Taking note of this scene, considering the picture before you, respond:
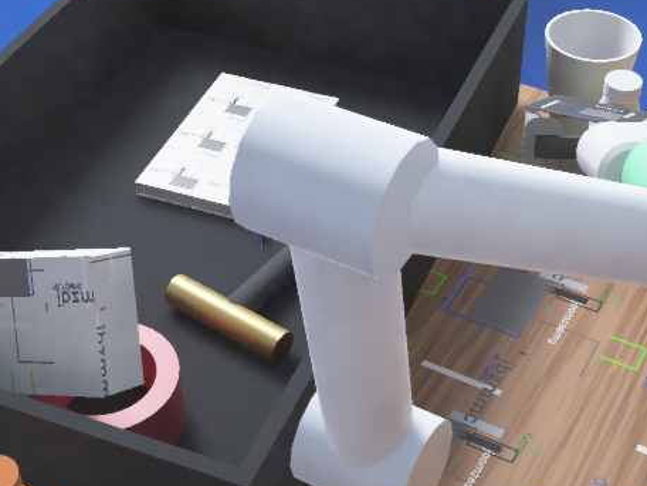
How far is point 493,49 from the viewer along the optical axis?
111.9 cm

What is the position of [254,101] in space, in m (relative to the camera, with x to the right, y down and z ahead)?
(-0.066, -0.135, 1.240)

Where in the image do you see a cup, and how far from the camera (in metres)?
[589,43], 1.220 metres

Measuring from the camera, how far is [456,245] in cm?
55.5

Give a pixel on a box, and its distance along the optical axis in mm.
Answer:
(33, 320), 875 mm

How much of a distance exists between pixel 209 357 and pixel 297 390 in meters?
0.196

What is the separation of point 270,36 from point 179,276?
0.369 m

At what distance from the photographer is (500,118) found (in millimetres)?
1202

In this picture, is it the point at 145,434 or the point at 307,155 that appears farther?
the point at 145,434

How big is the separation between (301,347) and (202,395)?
0.291 ft

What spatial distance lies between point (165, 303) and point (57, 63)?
28.0 centimetres

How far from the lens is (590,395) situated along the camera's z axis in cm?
98.1

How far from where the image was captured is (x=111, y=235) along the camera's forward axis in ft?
3.682

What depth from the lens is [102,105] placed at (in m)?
1.264

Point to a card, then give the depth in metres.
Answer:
(590, 110), 0.937 metres

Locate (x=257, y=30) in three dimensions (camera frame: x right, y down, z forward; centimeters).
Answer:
(-6.8, -21.7, 132.2)

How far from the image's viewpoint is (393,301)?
1.919ft

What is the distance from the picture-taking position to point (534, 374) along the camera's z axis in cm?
99.8
